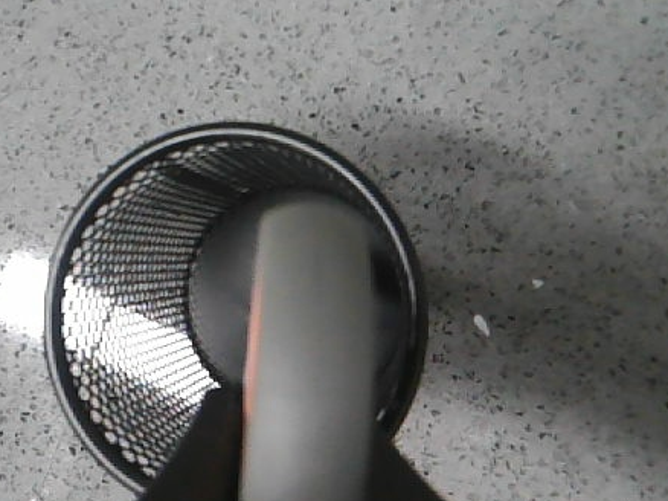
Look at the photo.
* **the spot at pixel [144, 164] camera distance:** 6.9 inches.
* **the spot at pixel [507, 72] depth (from camera):** 10.3 inches.
* **estimated depth of the spot at pixel [237, 265]:** 10.0 inches.
* **distance the spot at pixel [533, 98] to the spot at pixel [507, 72]:** 0.5 inches.
* **the spot at pixel [20, 316] z distance from camera:** 10.8 inches.
* **camera-to-spot at pixel [453, 339] distance:** 10.2 inches.
